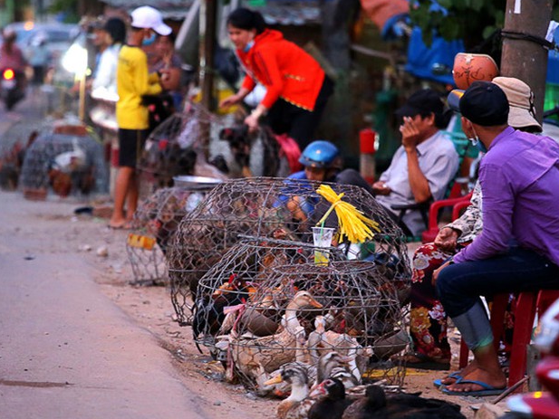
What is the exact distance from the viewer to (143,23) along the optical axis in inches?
747

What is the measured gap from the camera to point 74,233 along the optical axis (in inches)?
770

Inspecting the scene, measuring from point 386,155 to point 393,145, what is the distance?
0.73 feet

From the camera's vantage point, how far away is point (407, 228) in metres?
13.5

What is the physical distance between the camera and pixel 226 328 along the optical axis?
1045 cm

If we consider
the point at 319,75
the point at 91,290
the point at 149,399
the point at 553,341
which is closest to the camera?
the point at 553,341

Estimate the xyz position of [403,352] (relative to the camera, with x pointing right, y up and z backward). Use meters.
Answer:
(0.66, -0.76, -11.03)

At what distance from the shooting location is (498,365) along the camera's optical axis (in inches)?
402

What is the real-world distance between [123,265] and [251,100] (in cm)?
758

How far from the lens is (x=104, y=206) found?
71.2ft

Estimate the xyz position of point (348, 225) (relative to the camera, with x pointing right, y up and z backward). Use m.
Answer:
(0.35, -0.08, -10.64)

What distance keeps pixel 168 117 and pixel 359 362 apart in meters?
10.2

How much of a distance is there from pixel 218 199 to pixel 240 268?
3.53ft

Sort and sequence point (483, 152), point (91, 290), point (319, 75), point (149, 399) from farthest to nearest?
point (319, 75), point (91, 290), point (483, 152), point (149, 399)

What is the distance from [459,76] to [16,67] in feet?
129

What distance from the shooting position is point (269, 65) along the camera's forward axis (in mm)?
18026

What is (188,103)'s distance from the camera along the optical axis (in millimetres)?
19413

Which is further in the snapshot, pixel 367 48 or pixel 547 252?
pixel 367 48

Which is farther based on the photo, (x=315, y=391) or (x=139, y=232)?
(x=139, y=232)

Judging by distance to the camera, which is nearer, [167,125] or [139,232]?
[139,232]

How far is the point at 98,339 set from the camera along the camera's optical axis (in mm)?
11240

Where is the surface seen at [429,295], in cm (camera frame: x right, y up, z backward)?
(79, -45, -1095)

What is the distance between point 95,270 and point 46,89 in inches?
925
